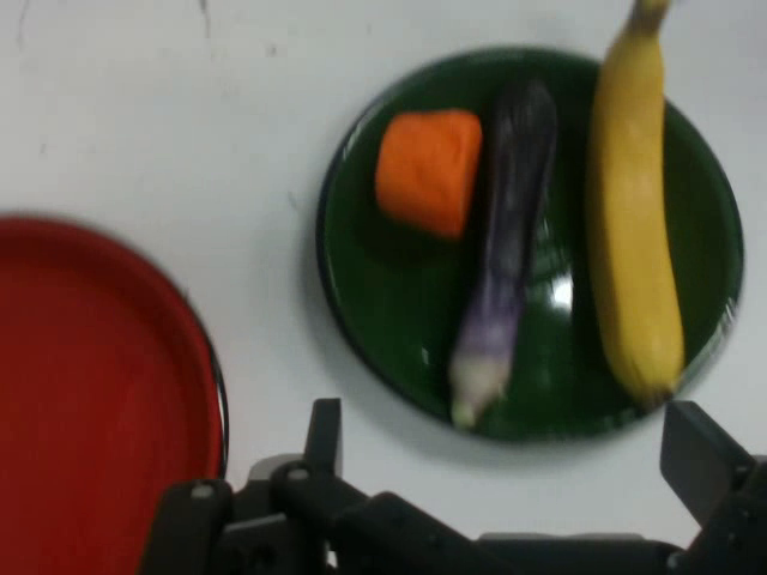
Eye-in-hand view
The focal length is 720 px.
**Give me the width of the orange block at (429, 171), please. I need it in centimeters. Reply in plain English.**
The orange block at (429, 171) measures 5.1 cm across.

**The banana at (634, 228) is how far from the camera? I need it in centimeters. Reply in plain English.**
Relative to the camera, the banana at (634, 228) sits at a depth of 35.5 cm.

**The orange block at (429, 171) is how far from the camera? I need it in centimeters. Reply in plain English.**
In this image, the depth of the orange block at (429, 171) is roughly 37.1 cm.

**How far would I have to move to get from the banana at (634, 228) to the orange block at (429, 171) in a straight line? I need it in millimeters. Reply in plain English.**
The banana at (634, 228) and the orange block at (429, 171) sit about 104 mm from each other.

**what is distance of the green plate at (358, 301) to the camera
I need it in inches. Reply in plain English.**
The distance between the lens and the green plate at (358, 301) is 14.9 in.

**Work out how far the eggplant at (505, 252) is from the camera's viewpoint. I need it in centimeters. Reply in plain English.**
From the viewpoint of this photo, the eggplant at (505, 252) is 35.8 cm away.

